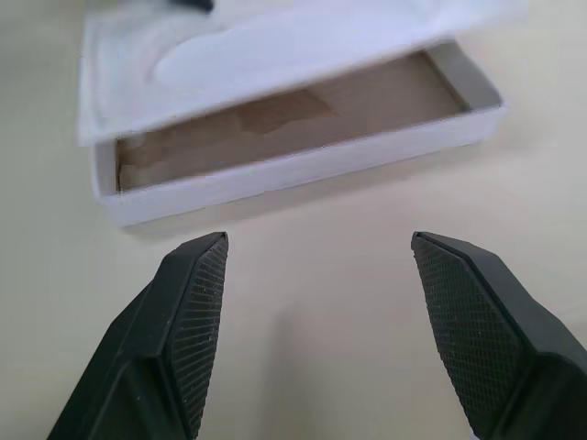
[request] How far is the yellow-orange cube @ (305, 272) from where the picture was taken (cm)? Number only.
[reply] not in this picture
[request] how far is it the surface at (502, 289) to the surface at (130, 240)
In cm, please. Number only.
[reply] 13.3
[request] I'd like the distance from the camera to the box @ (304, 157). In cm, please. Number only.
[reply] 15.3
